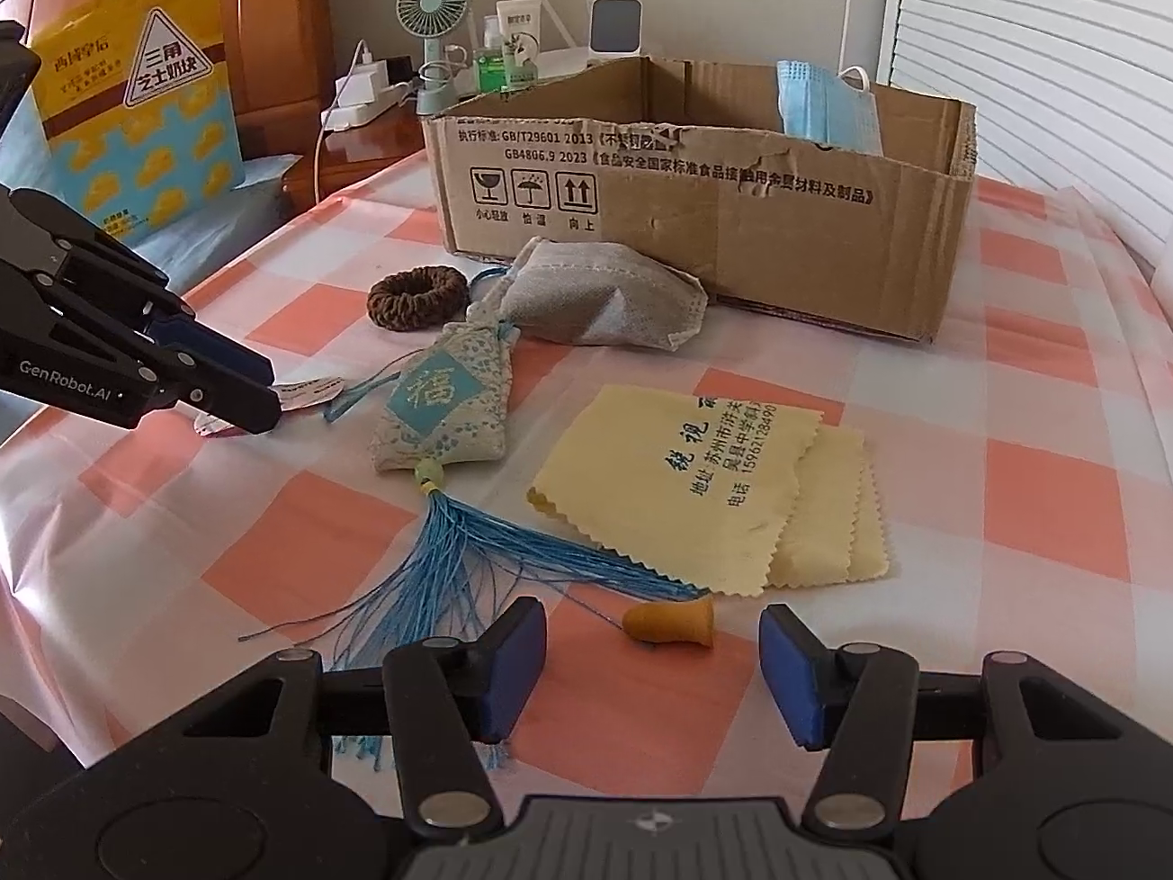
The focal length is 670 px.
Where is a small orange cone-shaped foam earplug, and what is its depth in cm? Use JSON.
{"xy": [688, 621], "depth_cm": 16.4}
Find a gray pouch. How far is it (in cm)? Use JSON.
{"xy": [568, 291], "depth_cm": 26.2}
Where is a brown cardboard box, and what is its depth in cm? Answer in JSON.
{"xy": [678, 162], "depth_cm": 25.6}
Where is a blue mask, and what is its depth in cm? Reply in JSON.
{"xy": [823, 109], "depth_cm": 30.0}
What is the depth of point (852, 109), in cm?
31.0
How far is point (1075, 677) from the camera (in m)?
0.153
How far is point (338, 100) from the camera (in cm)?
75.6
